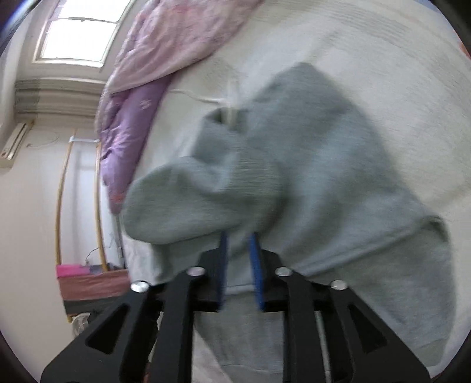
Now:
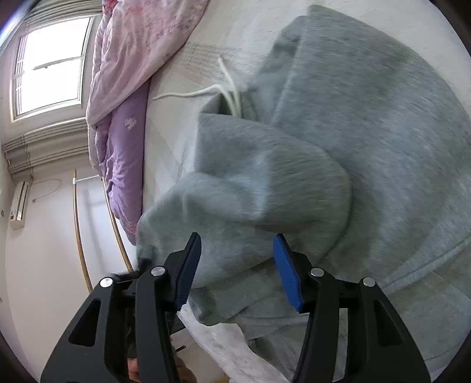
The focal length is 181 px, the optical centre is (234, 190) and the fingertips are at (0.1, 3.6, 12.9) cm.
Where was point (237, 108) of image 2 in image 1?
[232, 120]
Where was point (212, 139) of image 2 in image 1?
[206, 137]
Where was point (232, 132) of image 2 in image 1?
[219, 135]
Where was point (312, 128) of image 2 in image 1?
[268, 146]
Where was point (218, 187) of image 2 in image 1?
[201, 168]
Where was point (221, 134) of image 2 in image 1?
[212, 135]
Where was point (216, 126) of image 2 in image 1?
[211, 129]
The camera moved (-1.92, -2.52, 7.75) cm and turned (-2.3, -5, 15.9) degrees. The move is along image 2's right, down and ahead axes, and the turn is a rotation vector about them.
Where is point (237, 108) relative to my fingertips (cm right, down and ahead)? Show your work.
Match in image 1: (232, 120)
Lens distortion: too large to triangulate
Depth ≈ 19.1 cm
Right of the camera ≈ 0.3 cm
Down from the camera ≈ -9.4 cm
From the fingertips = (right, down, depth) - fingertips = (0.3, -9.4, 19.1) - (0.1, 3.6, 12.9) = (0.2, -13.0, 6.2) cm
Is that point where the fingertips would close? no
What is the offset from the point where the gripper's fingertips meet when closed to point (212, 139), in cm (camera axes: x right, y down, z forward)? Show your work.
Match in image 1: (206, 137)
Lens distortion: small
Corrected for the turn = (206, 137) rotated by (2.3, 5, -15.9) degrees = (207, 137)
Disparity in x = 207 - 212 = -5 px, too small to triangulate
Depth ≈ 15.1 cm
Right of the camera ≈ -1.8 cm
Down from the camera ≈ -4.5 cm
From the fingertips = (right, down, depth) - fingertips = (-1.8, -4.5, 15.1) - (0.1, 3.6, 12.9) = (-1.9, -8.1, 2.2) cm
Is that point where the fingertips would close? no
